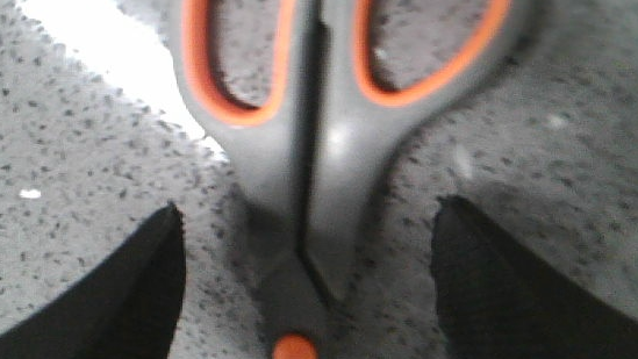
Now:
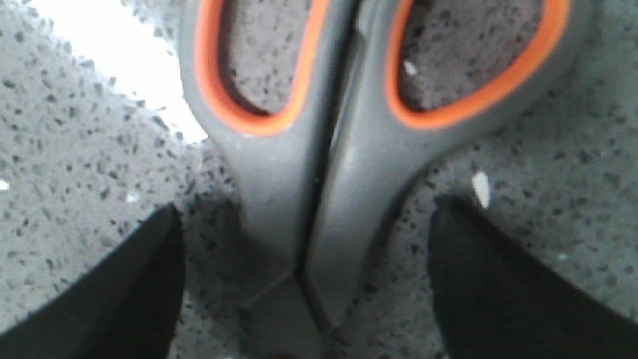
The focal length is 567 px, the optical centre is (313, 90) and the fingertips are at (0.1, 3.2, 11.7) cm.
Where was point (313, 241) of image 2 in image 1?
[309, 220]
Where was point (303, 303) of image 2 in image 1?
[308, 280]
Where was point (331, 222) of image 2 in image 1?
[323, 201]
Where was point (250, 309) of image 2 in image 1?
[260, 289]
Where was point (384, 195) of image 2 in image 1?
[367, 171]
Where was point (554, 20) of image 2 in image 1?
out of view
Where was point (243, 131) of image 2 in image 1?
[233, 124]
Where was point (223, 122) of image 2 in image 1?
[214, 117]
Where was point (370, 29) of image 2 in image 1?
[334, 20]
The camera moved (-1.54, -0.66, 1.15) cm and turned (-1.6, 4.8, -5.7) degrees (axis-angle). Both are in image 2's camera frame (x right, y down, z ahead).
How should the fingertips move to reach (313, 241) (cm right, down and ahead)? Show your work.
Same point in image 1: (309, 220)
Lens distortion: small
With the camera's turn undone = (309, 220) rotated by (1.6, -4.8, 5.7) degrees = (249, 201)
Disparity in x = 249 − 313 = -64 px
Pixels from centre = 249 − 313 = -64 px
Depth = (focal length × move right − pixels from centre × move ahead) / disparity = (567 × (-1.54) − (-64) × 1.15) / (-64) = (-873.18 − (-73.6)) / (-64) = -799.58 / (-64) = 12.5 cm
Right of the camera = (x − centre x) × depth / focal length = (313 − 313) × 12.5 / 567 = 0.0 cm
Down from the camera = (y − centre y) × depth / focal length = (241 − 90) × 12.5 / 567 = 3.3 cm
From the fingertips = (right, down, depth) − fingertips = (0.0, 3.3, 12.5) − (0.1, 3.2, 11.7) = (-0.1, 0.1, 0.8) cm
Would closing now pinch that exact spot? maybe
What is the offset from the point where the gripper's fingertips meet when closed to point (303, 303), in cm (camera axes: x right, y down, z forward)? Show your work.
Same point in image 1: (308, 280)
Lens distortion: small
With the camera's turn undone = (308, 280) rotated by (1.6, -4.8, 5.7) degrees = (243, 260)
Disparity in x = 243 − 303 = -60 px
Pixels from centre = 243 − 313 = -70 px
Depth = (focal length × move right − pixels from centre × move ahead) / disparity = (567 × (-1.54) − (-70) × 1.15) / (-60) = (-873.18 − (-80.5)) / (-60) = -792.68 / (-60) = 13.2 cm
Right of the camera = (x − centre x) × depth / focal length = (303 − 313) × 13.2 / 567 = -0.2 cm
Down from the camera = (y − centre y) × depth / focal length = (303 − 90) × 13.2 / 567 = 5.0 cm
From the fingertips = (right, down, depth) − fingertips = (-0.2, 5.0, 13.2) − (0.1, 3.2, 11.7) = (-0.3, 1.8, 1.5) cm
Would closing now pinch that exact spot? no
